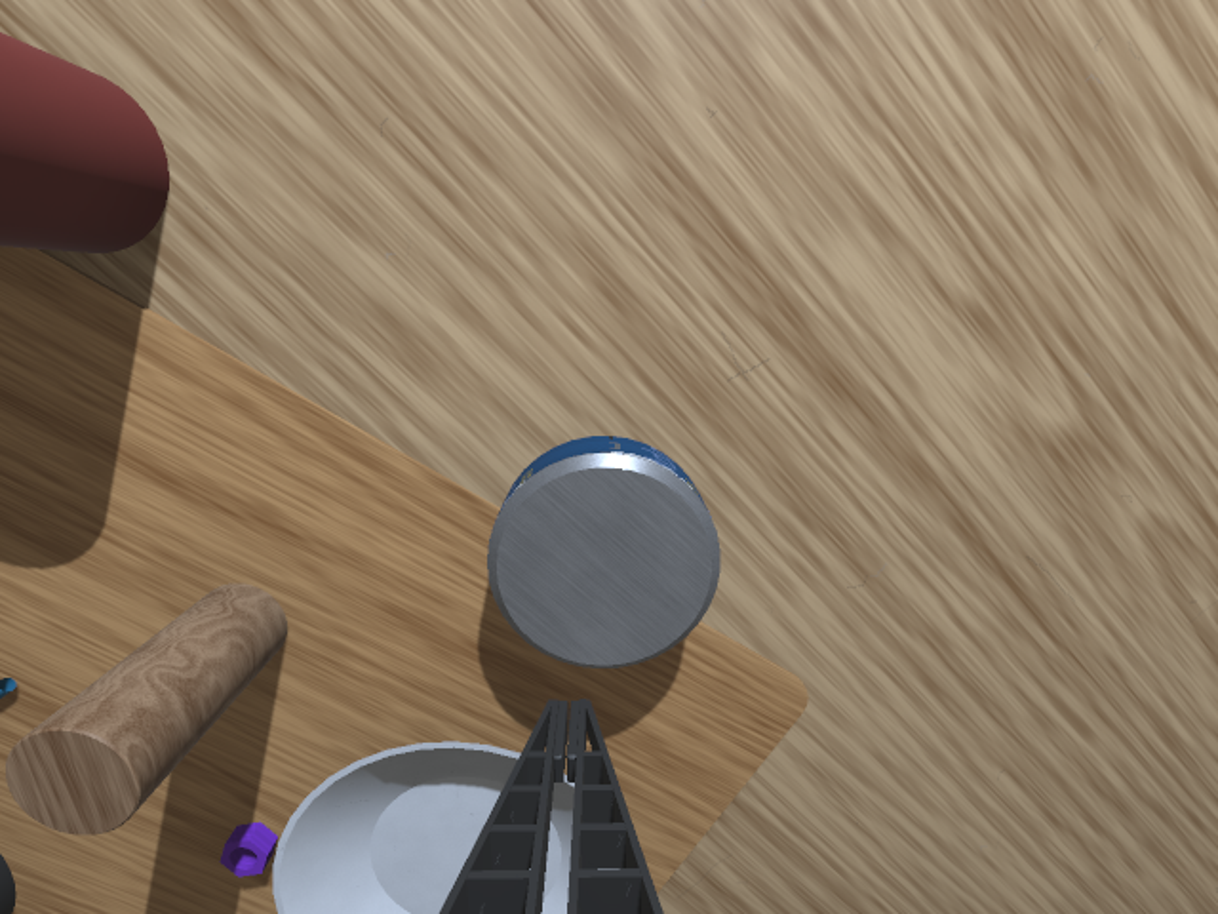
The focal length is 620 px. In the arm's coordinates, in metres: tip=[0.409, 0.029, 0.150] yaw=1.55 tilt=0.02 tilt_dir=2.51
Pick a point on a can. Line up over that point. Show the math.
Can: at (604, 553)
Going straight down, the gripper lands at: (577, 594)
Gap right in the image: about 0.010 m
Gap up in the image: about 0.016 m
Image right, in the arm's axes = (cos(yaw), sin(yaw)) = (cos(1.55), sin(1.55)) = (0.021, 1.000)
Image up, in the arm's axes = (-sin(yaw), cos(yaw)) = (-1.000, 0.021)
Move = gap right * image right + gap up * image up = 0.010 * (0.021, 1.000) + 0.016 * (-1.000, 0.021) = (-0.016, 0.010) m
Target = tip + move = (0.409, 0.029) + (-0.016, 0.010) = (0.393, 0.039) m
Distance to move = sqrt((-0.016)^2 + 0.010^2) = 0.019 m
Lined up before moving (within 0.02 m)? 0.019 < 0.02, so yes
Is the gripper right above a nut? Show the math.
Nut: at (248, 850)
Going straight down, the gripper lands at: (577, 594)
Gap right in the image: about -0.159 m
Gap up in the image: about -0.146 m
Image right, in the arm's axes = (cos(yaw), sin(yaw)) = (cos(1.55), sin(1.55)) = (0.021, 1.000)
Image up, in the arm's axes = (-sin(yaw), cos(yaw)) = (-1.000, 0.021)
Move = gap right * image right + gap up * image up = -0.159 * (0.021, 1.000) + (-0.146) * (-1.000, 0.021) = (0.143, -0.162) m
Target = tip + move = (0.409, 0.029) + (0.143, -0.162) = (0.552, -0.133) m
Distance to move = sqrt(0.143^2 + (-0.162)^2) = 0.216 m
Lined up (within 0.02 m)? 0.216 >= 0.02, so no
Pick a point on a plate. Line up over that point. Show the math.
Plate: at (404, 833)
Going straight down, the gripper lands at: (577, 594)
Gap right in the image: about -0.084 m
Gap up in the image: about -0.136 m
Image right, in the arm's axes = (cos(yaw), sin(yaw)) = (cos(1.55), sin(1.55)) = (0.021, 1.000)
Image up, in the arm's axes = (-sin(yaw), cos(yaw)) = (-1.000, 0.021)
Move = gap right * image right + gap up * image up = -0.084 * (0.021, 1.000) + (-0.136) * (-1.000, 0.021) = (0.134, -0.087) m
Target = tip + move = (0.409, 0.029) + (0.134, -0.087) = (0.543, -0.058) m
Distance to move = sqrt(0.134^2 + (-0.087)^2) = 0.160 m
Lined up before moving (within 0.02 m)? 0.160 >= 0.02, so no
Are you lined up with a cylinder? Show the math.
Cylinder: at (143, 715)
Going straight down, the gripper lands at: (577, 594)
Gap right in the image: about -0.130 m
Gap up in the image: about -0.016 m
Image right, in the arm's axes = (cos(yaw), sin(yaw)) = (cos(1.55), sin(1.55)) = (0.021, 1.000)
Image up, in the arm's axes = (-sin(yaw), cos(yaw)) = (-1.000, 0.021)
Move = gap right * image right + gap up * image up = -0.130 * (0.021, 1.000) + (-0.016) * (-1.000, 0.021) = (0.013, -0.130) m
Target = tip + move = (0.409, 0.029) + (0.013, -0.130) = (0.422, -0.101) m
Distance to move = sqrt(0.013^2 + (-0.130)^2) = 0.131 m
Lined up (within 0.02 m)? 0.131 >= 0.02, so no
